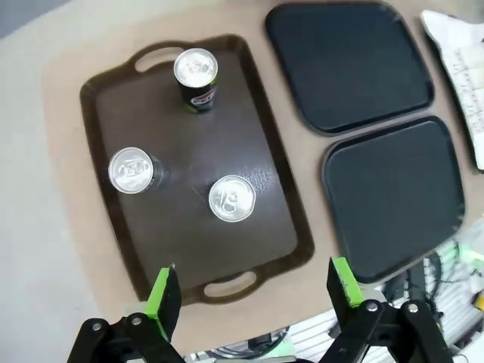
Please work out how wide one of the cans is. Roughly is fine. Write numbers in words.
Five centimetres.
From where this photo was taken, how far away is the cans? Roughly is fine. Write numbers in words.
Thirty centimetres.
